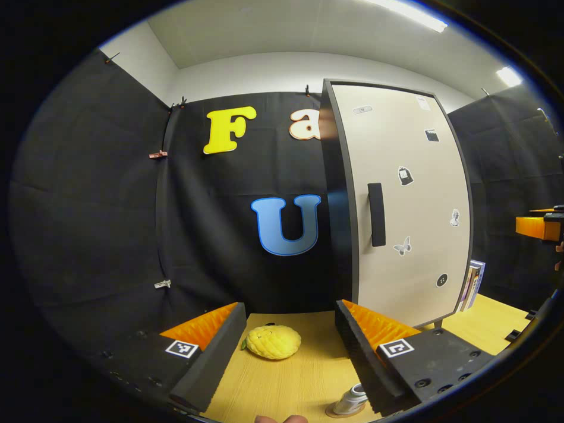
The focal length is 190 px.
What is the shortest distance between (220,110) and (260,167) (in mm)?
442

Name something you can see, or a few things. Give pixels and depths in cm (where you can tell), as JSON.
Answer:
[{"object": "yellow lemon-shaped toy", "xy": [274, 341], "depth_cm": 45.7}, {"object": "round coaster", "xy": [330, 410]}, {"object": "light wooden table", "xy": [290, 384]}, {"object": "cabinet", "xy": [403, 200], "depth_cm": 39.3}, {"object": "dark vertical handle", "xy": [377, 213]}]

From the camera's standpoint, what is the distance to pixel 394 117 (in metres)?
0.38

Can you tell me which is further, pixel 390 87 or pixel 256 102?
pixel 256 102

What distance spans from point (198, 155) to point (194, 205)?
0.28 meters

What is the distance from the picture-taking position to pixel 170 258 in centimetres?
75.2

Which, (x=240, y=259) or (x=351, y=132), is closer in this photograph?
(x=351, y=132)

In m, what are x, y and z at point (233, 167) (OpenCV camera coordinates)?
(-0.223, -0.229, 0.838)

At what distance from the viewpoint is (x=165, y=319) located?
60.7cm

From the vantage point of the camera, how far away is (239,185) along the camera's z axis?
2.738ft

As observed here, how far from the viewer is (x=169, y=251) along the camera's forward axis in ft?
2.46

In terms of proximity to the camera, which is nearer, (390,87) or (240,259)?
(390,87)

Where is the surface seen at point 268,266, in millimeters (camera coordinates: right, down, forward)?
(-60, 280, 818)

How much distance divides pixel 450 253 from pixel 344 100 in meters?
0.58

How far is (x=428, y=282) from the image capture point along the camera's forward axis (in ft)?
1.27

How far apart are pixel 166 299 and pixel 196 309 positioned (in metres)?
0.18

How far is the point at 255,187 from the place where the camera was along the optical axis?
0.84 metres

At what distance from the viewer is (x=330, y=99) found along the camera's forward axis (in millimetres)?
422
